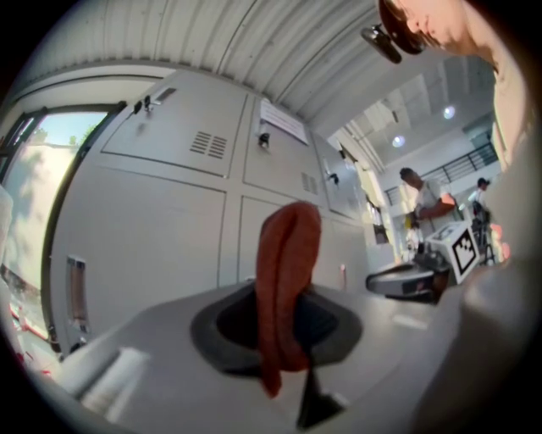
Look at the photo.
Operator: How far are the cloth @ (x=284, y=279) and the locker doors @ (x=161, y=228) from each other? Tell me briefly.
Robot: Best guess: 7.1 inches.
Operator: Tell which is farther away: the point at (x=345, y=109) or the cloth @ (x=284, y=279). Answer in a sentence.
Robot: The point at (x=345, y=109) is deeper.
Operator: Tell me how far into the scene the locker doors @ (x=161, y=228) sits, measured from the camera. Answer in a sentence.
Robot: The depth is 5.8 inches.
Operator: The point at (x=381, y=142) closer than the point at (x=323, y=125)?
Robot: Nope.
